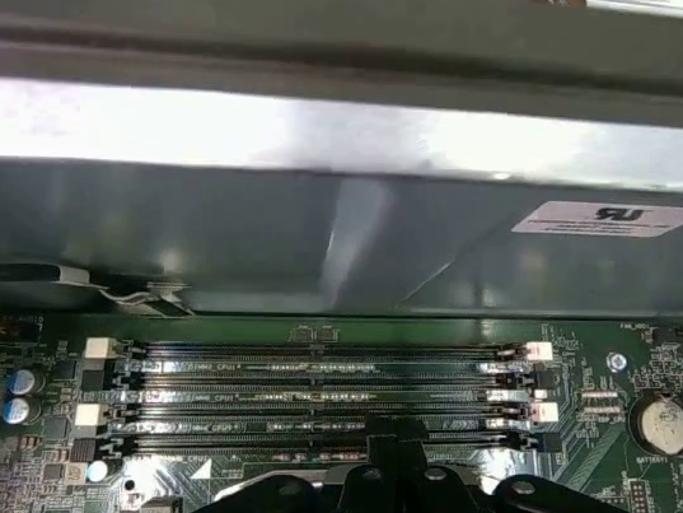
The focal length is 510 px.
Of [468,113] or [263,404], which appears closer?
[468,113]

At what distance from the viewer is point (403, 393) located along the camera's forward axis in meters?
0.18

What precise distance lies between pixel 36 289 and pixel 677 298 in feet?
0.64

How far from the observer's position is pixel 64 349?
0.590ft

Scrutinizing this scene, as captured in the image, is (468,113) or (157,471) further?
(157,471)

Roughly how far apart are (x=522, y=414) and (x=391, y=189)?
133 millimetres

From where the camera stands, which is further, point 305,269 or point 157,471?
point 157,471

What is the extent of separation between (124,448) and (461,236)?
0.444ft

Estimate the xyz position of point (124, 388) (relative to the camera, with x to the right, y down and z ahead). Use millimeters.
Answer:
(-71, 43, 169)

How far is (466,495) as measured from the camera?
0.10m

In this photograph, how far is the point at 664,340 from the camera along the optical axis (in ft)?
0.66

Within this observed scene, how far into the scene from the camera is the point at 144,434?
0.566 feet

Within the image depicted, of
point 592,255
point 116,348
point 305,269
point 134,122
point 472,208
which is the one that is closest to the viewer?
point 134,122

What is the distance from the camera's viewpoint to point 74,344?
0.18 metres

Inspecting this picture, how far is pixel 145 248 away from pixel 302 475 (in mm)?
101

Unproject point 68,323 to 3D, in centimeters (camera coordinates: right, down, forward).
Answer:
(-9.7, 2.4, 18.2)

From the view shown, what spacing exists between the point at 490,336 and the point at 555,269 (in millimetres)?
75

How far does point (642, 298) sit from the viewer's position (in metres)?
0.15

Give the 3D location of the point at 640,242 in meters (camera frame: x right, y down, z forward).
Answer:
(0.062, -0.003, 0.101)

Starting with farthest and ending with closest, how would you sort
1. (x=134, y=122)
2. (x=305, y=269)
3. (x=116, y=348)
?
(x=116, y=348)
(x=305, y=269)
(x=134, y=122)

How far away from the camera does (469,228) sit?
9.4 centimetres

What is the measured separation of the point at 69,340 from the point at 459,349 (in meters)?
0.14

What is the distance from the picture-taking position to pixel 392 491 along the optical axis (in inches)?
4.18
